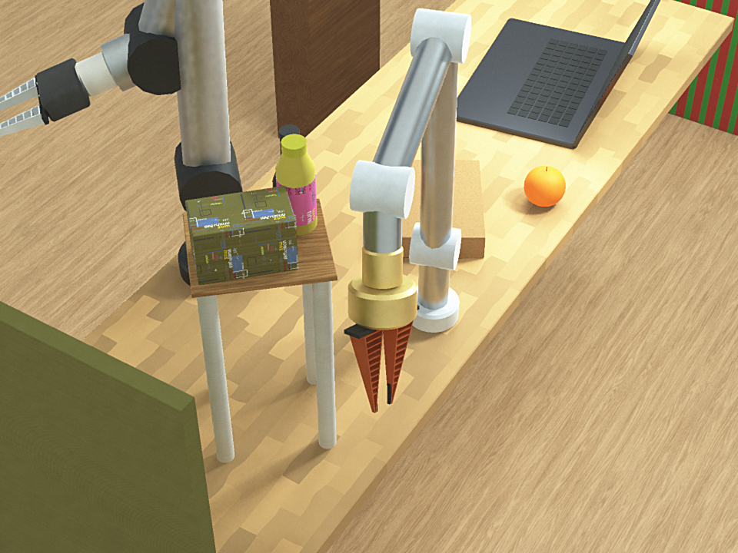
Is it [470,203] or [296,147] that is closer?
[296,147]

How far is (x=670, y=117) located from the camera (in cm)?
373.0

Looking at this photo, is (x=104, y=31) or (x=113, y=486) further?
(x=104, y=31)

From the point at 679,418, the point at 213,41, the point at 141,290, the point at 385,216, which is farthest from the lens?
the point at 679,418

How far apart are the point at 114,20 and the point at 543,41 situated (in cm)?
203.2

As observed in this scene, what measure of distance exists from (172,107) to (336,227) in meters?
1.804

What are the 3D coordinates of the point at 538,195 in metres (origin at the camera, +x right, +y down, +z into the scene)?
(0.273, -0.131, 2.097)

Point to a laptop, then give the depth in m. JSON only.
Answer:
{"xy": [546, 80], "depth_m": 2.380}

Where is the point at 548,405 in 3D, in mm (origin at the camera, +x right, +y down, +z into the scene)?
(404, 290, 2924)

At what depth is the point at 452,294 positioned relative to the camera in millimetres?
1929

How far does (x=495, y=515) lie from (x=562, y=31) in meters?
0.995

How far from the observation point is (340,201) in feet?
7.036

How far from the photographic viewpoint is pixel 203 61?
172.9cm

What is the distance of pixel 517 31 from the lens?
98.61 inches

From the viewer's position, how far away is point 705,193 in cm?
347.8

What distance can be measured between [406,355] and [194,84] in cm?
49.2

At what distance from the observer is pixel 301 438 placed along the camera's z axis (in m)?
1.771

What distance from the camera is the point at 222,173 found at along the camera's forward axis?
1841mm
